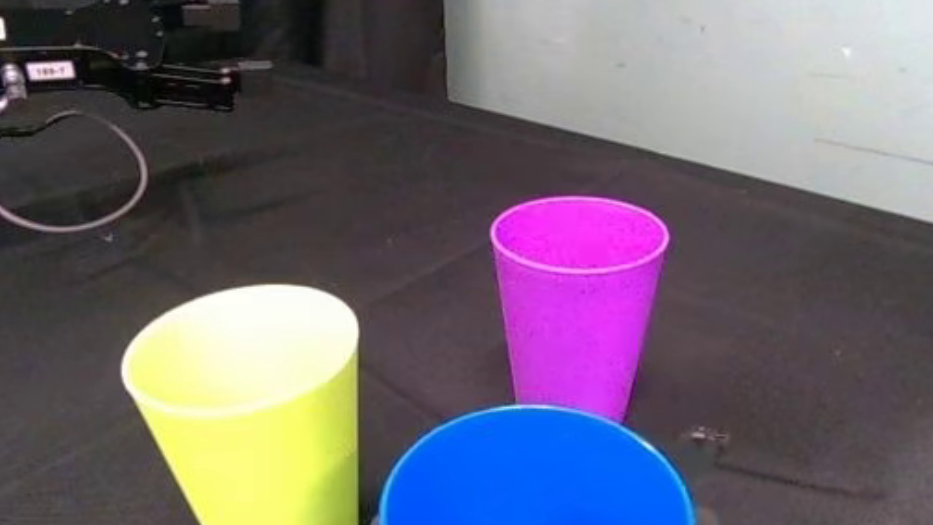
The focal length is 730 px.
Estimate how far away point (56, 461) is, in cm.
28.2
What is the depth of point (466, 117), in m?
0.661
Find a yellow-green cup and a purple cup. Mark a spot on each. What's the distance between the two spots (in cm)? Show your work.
Yellow-green cup: pixel (241, 381), depth ≈ 23.0 cm
Purple cup: pixel (577, 283), depth ≈ 23.6 cm
Offset in the image plane ≈ 11.2 cm
Depth offset = 23.6 − 23.0 = 0.6 cm
Distance = √(offset in the image plane² + depth offset²) = √(11.2² + 0.6²) = 11.2 cm
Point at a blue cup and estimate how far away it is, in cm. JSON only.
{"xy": [536, 524], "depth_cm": 18.1}
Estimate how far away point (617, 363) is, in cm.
26.3
